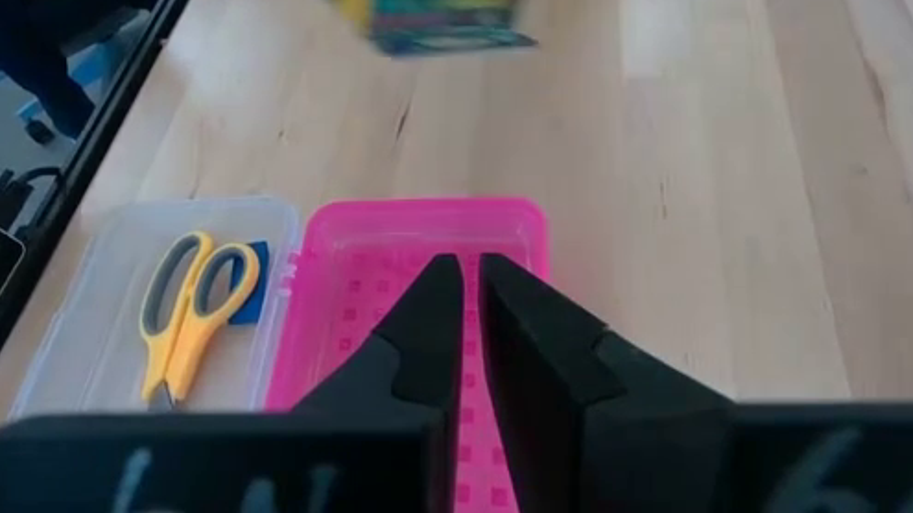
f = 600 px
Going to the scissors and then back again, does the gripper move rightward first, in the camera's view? No.
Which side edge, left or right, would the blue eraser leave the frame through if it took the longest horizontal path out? Right.
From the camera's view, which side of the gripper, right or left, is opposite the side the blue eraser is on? Right.
